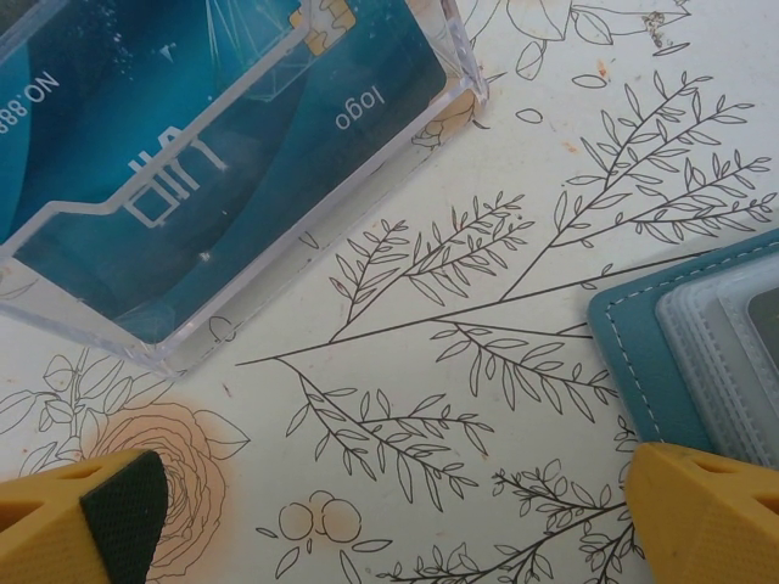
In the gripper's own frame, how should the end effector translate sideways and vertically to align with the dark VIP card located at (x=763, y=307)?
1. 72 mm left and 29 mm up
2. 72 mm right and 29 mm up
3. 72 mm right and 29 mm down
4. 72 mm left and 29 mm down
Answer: 2. 72 mm right and 29 mm up
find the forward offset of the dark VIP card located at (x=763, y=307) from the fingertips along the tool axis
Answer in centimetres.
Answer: 1.3 cm
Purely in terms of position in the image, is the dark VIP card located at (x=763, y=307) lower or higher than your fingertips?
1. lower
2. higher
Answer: 2. higher
